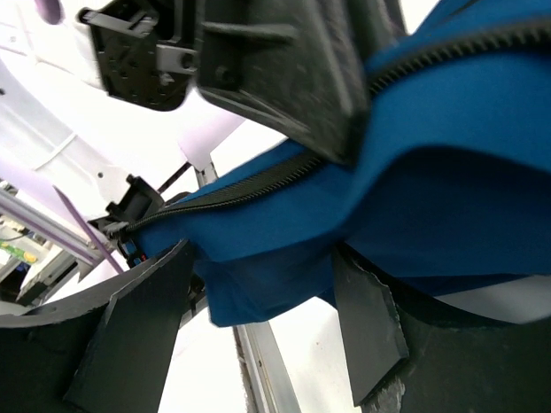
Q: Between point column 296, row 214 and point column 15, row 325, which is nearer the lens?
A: Point column 15, row 325
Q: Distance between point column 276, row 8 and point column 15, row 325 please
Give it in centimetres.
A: About 9.4 centimeters
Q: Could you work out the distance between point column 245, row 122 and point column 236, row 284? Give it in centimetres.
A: About 61.5 centimeters
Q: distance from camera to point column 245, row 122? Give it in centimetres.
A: About 74.1 centimeters
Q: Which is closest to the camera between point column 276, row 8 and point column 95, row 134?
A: Point column 276, row 8
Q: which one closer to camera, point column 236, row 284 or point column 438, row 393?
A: Point column 438, row 393
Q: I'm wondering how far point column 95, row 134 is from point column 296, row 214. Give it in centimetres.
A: About 70.3 centimeters
